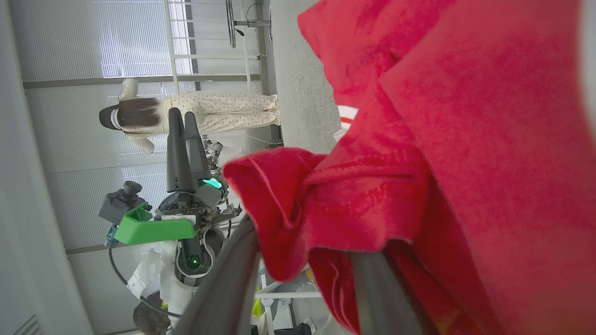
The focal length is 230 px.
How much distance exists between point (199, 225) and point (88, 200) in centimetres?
277.9

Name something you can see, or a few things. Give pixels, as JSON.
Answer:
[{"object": "shirt", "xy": [465, 163]}, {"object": "person", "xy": [204, 112]}]

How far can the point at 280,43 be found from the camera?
33.4cm

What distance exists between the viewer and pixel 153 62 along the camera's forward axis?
2.234 meters

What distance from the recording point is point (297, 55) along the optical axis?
0.850 feet

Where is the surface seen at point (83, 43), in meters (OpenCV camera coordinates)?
(-1.978, -1.138, 2.007)

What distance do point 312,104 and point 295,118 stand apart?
8.3 cm

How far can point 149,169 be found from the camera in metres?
2.264

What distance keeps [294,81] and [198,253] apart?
0.767 feet

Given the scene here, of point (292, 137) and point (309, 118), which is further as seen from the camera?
point (292, 137)

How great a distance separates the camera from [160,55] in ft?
7.342

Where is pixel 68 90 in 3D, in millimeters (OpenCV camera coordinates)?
(-2111, -696, 2005)

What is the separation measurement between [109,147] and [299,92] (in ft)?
8.626

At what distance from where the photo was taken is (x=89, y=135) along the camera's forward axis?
209.9 cm

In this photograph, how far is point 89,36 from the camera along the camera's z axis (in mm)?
2012

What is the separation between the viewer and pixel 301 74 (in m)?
0.253

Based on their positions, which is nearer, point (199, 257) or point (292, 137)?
point (199, 257)
